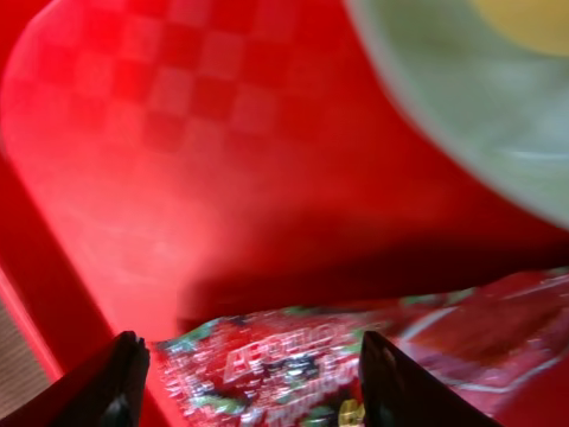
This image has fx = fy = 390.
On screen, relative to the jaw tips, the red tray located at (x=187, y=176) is higher.
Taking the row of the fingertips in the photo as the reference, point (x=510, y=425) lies below it.
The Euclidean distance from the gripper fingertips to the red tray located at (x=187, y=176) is 2.1 in.
